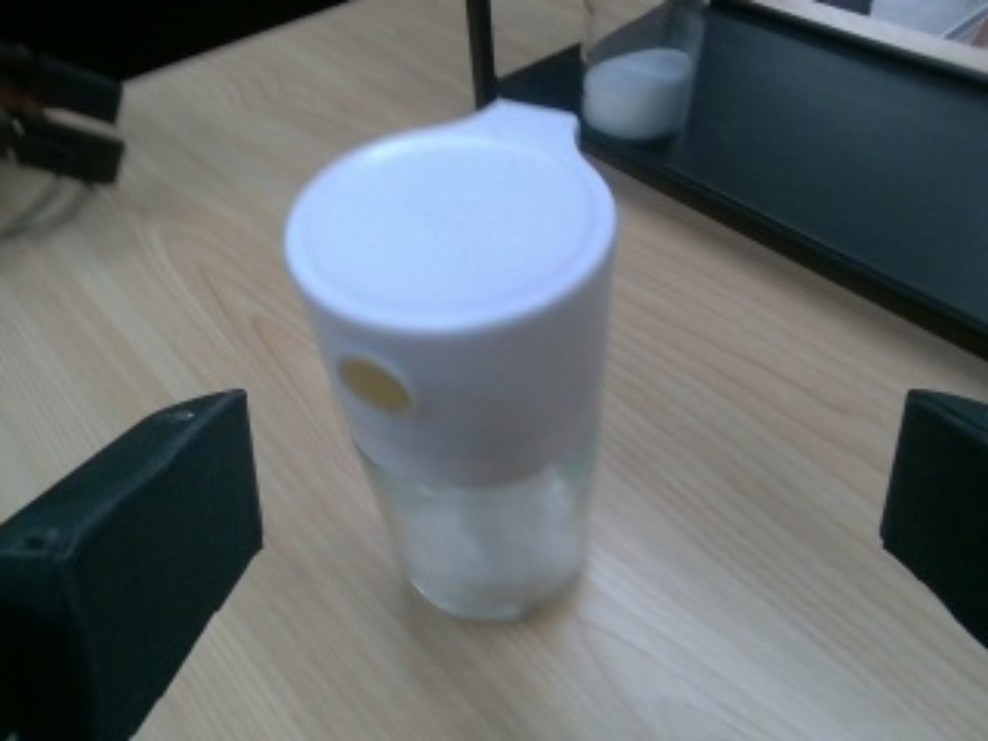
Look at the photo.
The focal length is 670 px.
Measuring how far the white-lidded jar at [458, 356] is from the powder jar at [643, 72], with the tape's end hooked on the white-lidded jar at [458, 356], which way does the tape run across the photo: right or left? Right
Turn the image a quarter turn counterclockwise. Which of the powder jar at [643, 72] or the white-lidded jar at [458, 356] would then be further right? The white-lidded jar
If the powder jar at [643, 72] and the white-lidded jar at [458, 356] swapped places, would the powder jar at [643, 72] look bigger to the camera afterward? Yes
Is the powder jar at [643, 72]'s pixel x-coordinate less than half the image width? No
